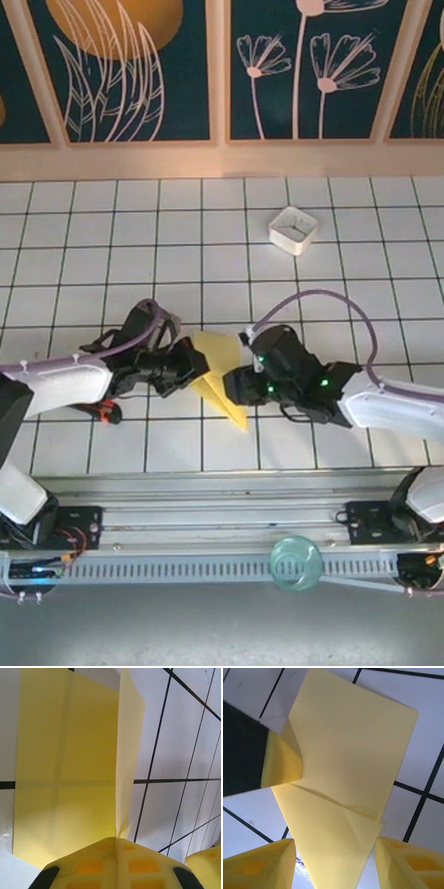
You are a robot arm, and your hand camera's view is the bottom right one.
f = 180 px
**how far left-right is the sheet located at (x=353, y=746) relative to the hand
[cm] Roughly is fine.**
2 cm to the right, roughly.

**How far is it, along the gripper's heading, from the fingertips to the sheet located at (x=353, y=746) in cm? Roughly is fine.**
Estimated 10 cm.

